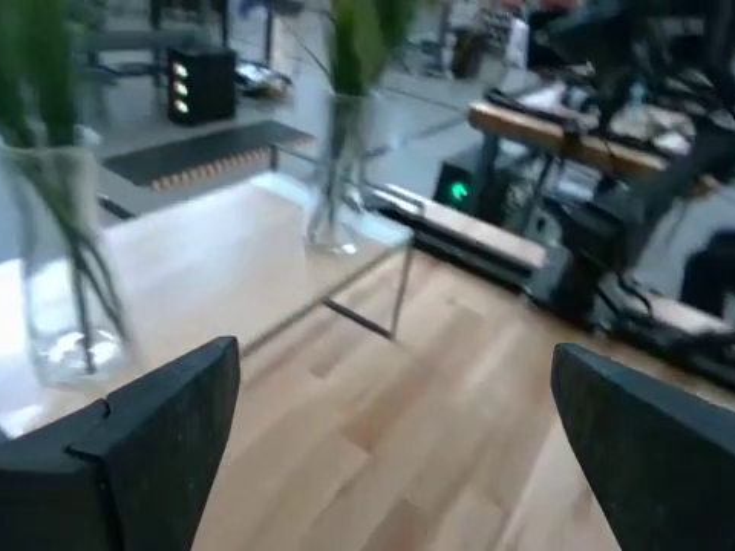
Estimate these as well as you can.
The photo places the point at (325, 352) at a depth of 57.0 cm.
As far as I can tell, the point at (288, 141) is 348.9 cm from the camera.
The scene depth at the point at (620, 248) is 64.0 cm.
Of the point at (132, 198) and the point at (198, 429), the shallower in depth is the point at (198, 429).
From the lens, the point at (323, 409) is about 50.0 cm away.
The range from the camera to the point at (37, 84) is 21.9 cm.
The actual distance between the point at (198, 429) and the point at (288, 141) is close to 357.9 cm.
